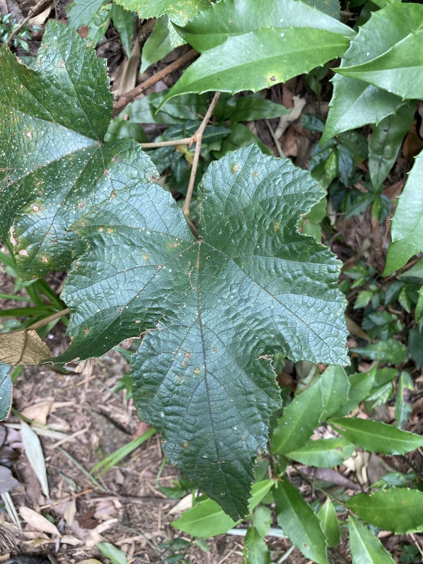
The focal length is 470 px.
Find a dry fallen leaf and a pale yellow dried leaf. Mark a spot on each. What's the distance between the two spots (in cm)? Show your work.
Dry fallen leaf: at (35, 455), depth ~ 41.6 cm
Pale yellow dried leaf: at (38, 521), depth ~ 41.3 cm
Gap in the image plane ~ 5.7 cm
Depth gap = 41.6 - 41.3 = 0.3 cm
Distance = sqrt(gap in the image plane**2 + depth gap**2) = sqrt(5.7**2 + 0.3**2) = 5.7 cm
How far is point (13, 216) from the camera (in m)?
0.271
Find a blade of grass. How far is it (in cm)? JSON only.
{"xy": [121, 453], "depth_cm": 39.7}
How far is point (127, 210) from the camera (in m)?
0.250
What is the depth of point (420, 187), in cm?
23.4
